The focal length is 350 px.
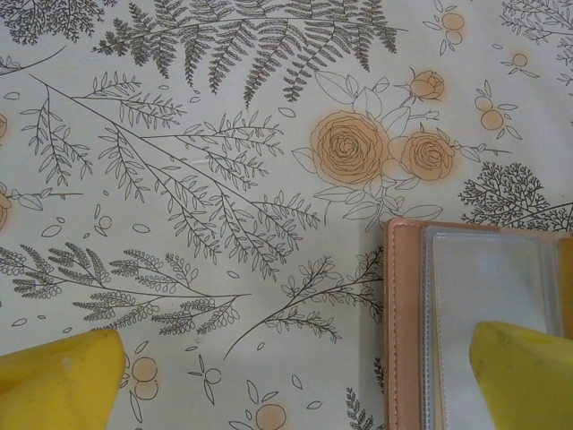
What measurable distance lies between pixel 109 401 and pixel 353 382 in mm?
103

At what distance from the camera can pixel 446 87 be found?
0.187m

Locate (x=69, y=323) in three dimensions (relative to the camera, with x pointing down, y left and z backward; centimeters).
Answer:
(4.7, 9.6, -15.0)

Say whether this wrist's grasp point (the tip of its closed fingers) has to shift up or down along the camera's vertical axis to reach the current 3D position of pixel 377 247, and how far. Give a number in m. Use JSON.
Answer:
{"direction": "up", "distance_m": 0.019}

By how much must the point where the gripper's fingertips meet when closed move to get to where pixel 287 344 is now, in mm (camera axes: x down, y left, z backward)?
(23, 3, -62)

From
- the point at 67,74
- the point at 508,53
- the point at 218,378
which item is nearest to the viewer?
the point at 218,378

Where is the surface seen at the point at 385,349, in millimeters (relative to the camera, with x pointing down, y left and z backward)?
(61, -43, -158)

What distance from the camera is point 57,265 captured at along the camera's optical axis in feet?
0.507

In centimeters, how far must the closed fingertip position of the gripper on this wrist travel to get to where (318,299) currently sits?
6.8

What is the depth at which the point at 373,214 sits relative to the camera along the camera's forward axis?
170 millimetres

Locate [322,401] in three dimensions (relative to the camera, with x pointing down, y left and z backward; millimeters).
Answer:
(82, -15, -152)

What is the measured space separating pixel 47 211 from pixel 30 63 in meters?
0.077

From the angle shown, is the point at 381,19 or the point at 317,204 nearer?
the point at 317,204

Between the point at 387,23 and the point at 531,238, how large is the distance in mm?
137

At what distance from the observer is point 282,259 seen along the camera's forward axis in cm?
16.3

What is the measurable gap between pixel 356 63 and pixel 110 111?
12.8cm

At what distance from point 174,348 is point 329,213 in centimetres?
9.3

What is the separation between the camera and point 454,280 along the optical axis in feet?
0.543

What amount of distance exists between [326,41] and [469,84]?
0.081 metres

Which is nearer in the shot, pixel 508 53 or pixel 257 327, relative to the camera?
pixel 257 327

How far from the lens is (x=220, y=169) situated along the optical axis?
6.64 inches

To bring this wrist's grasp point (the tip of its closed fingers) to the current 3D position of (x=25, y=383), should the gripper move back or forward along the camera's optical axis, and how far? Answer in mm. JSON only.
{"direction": "back", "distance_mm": 28}

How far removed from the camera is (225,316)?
15.6 centimetres

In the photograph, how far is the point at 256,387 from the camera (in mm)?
151

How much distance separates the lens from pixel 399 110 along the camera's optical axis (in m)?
0.182

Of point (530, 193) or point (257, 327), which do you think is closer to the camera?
point (257, 327)

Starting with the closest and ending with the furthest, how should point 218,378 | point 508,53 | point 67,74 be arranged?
point 218,378, point 67,74, point 508,53
